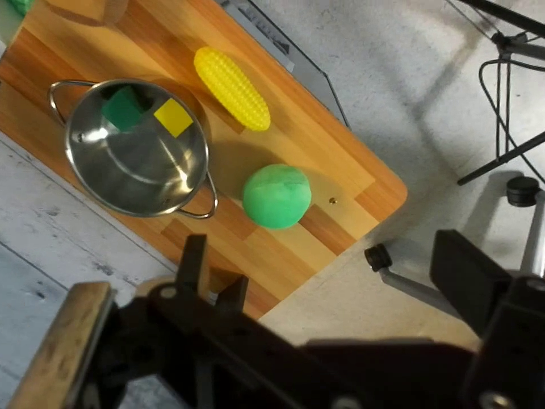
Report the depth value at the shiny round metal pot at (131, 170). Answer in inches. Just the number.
16.8
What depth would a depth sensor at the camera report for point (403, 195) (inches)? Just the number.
16.8
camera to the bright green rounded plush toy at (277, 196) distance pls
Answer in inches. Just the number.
14.6
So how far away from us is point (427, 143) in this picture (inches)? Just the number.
42.1
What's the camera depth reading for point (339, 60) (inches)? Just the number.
39.3
